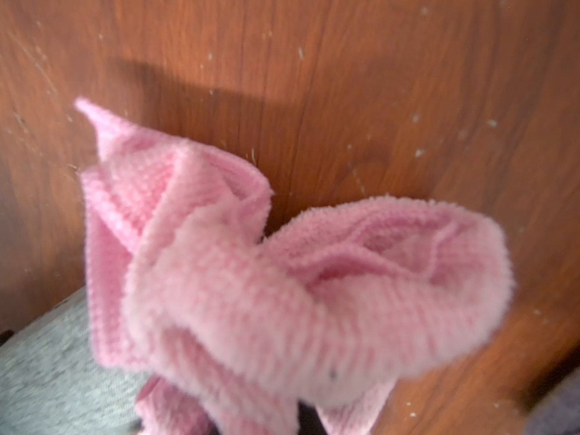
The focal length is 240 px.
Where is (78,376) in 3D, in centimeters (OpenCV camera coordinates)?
(-8.2, 5.7, 8.9)

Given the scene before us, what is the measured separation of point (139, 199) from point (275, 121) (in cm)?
4.3

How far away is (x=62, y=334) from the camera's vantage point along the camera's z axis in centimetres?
8.7

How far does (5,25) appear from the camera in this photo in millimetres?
69

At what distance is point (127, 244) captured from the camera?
0.205ft

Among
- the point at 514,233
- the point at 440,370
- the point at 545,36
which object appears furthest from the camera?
the point at 440,370

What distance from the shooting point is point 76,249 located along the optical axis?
0.103 metres

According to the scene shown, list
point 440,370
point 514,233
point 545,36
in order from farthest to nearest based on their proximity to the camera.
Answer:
point 440,370, point 514,233, point 545,36

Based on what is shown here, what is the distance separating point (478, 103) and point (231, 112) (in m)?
0.068

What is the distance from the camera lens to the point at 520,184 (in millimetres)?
74

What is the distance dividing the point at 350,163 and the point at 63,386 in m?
0.134

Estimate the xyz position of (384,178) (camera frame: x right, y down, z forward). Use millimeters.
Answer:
(29, -11, 77)

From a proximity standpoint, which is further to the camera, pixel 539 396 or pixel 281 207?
pixel 539 396

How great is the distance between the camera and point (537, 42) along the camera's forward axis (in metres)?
0.061

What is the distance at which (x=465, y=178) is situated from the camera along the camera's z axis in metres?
0.075

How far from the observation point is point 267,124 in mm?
74

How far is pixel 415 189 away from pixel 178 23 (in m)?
0.082

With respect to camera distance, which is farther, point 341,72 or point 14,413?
point 14,413

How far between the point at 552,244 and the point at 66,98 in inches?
6.39

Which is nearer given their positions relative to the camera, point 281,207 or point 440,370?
point 281,207

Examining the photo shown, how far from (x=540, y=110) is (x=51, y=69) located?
142mm

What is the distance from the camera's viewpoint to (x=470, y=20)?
6.0 centimetres

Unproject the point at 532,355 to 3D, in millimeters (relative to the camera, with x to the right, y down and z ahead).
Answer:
(92, 49, 100)
